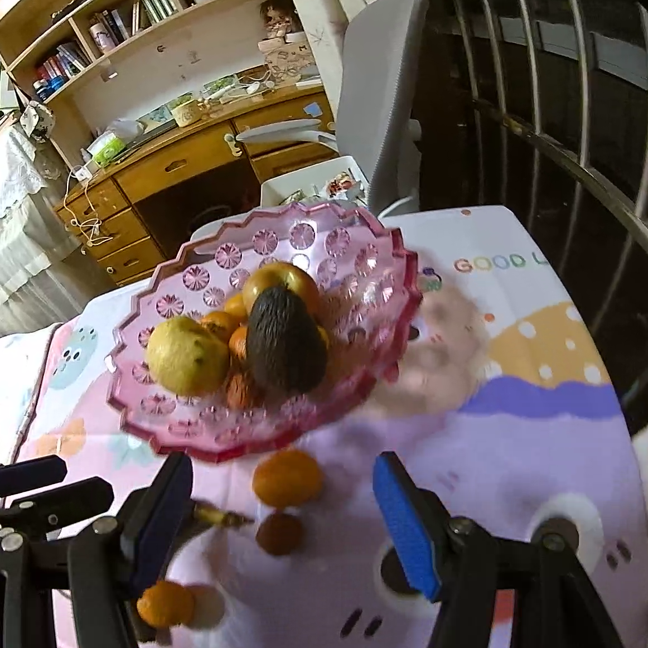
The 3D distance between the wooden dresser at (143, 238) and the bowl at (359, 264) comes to 1.221 metres.
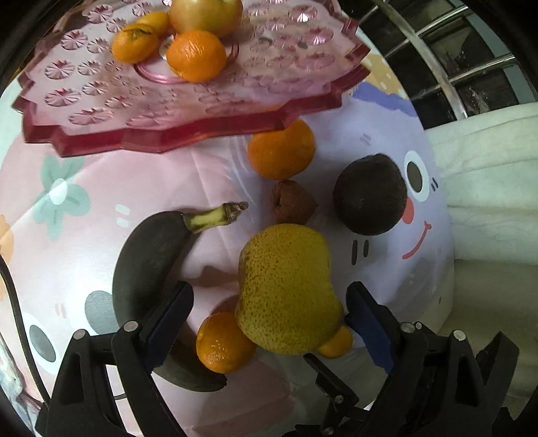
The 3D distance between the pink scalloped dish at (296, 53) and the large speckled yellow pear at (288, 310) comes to 0.181 metres.
